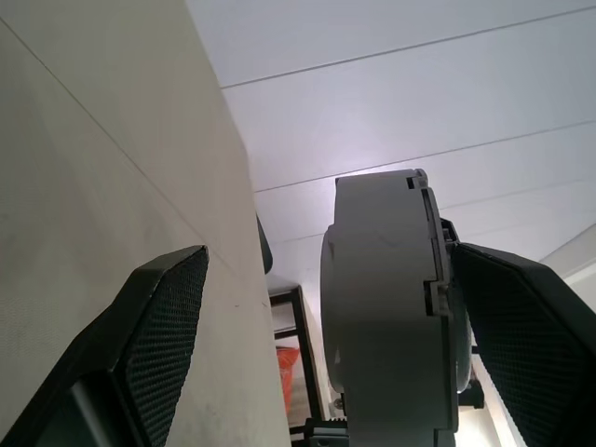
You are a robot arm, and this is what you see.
> For this photo, is the surface at column 335, row 332 or the surface at column 576, row 417 closer to the camera?
I'd say the surface at column 576, row 417.
> Give an estimate of the distance between the surface at column 74, row 182 and the surface at column 412, row 402.
roughly 20 cm
> For the surface at column 178, row 281 and the surface at column 126, row 187, whose distance to the camera is larger?
The surface at column 126, row 187.
> Let me know the depth of the surface at column 487, row 297.
8 cm from the camera.
